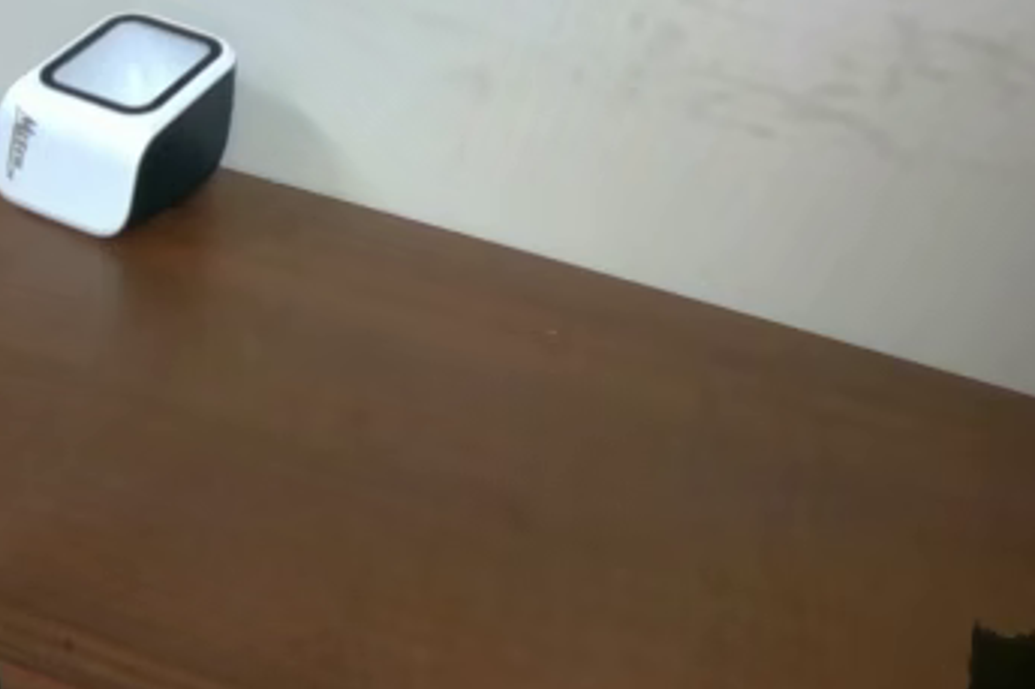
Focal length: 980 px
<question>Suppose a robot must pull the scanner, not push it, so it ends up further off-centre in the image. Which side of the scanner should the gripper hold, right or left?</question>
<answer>left</answer>
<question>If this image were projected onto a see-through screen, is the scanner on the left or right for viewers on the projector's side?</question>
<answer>left</answer>
